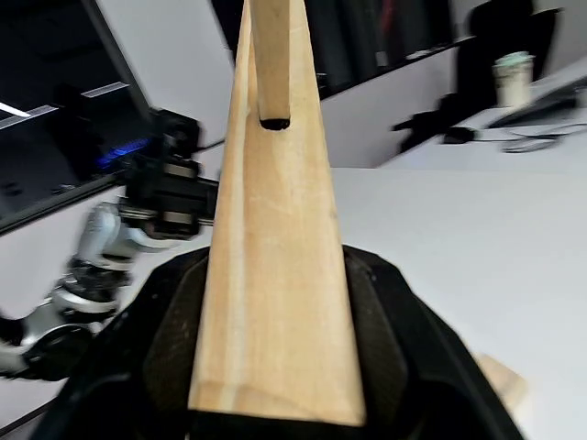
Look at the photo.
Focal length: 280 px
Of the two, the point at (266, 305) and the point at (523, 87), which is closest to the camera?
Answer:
The point at (266, 305).
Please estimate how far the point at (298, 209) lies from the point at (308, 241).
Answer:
0.011 m.
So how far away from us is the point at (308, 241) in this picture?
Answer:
0.077 m.
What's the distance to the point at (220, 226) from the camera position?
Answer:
0.077 m.
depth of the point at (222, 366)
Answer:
0.063 m.
